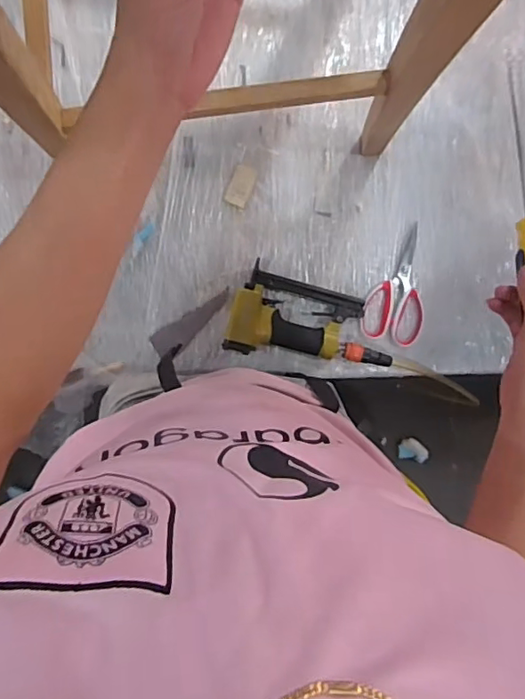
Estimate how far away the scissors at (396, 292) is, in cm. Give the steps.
Opposite edges: (417, 223), (388, 337)
True span across the line of sight ~ 18.3 cm
Span in the image = sqrt((417 - 388)**2 + (337 - 223)**2) = 118 px
Focal length ~ 560 px
Distance from the camera = focal length * true span / span in the image = 560 * 18.3 / 118 = 86.8 cm
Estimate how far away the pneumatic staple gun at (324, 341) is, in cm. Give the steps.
Opposite edges: (228, 321), (392, 360)
True span across the line of sight ~ 25.3 cm
Span in the image = sqrt((392 - 228)**2 + (360 - 321)**2) = 169 px
Distance from the camera = focal length * true span / span in the image = 560 * 25.3 / 169 = 83.8 cm
